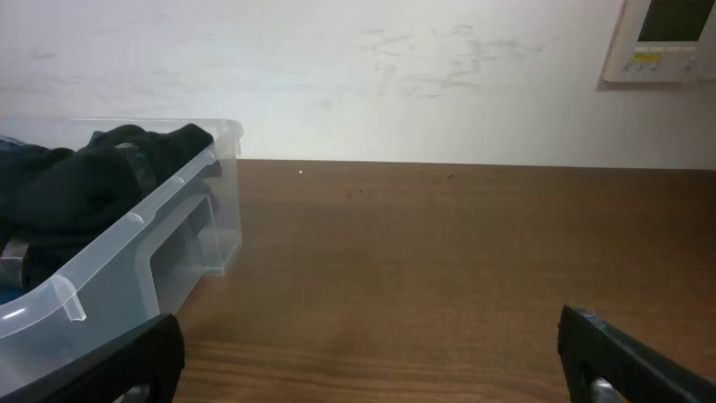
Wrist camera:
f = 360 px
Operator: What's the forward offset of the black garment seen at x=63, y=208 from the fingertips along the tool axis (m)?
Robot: 0.127 m or so.
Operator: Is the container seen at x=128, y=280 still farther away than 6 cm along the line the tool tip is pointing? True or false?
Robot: true
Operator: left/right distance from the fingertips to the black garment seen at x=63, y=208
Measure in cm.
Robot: 18.2 cm to the left.
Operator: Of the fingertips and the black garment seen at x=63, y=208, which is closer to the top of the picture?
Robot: The black garment seen at x=63, y=208 is closer to the top edge than the fingertips.
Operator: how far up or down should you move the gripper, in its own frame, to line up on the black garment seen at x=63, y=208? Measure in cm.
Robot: The gripper should go 2.6 cm down.
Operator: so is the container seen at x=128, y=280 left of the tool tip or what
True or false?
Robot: true
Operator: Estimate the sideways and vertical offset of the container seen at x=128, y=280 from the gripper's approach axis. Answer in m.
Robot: You'd move 0.143 m to the left and 0.069 m down.
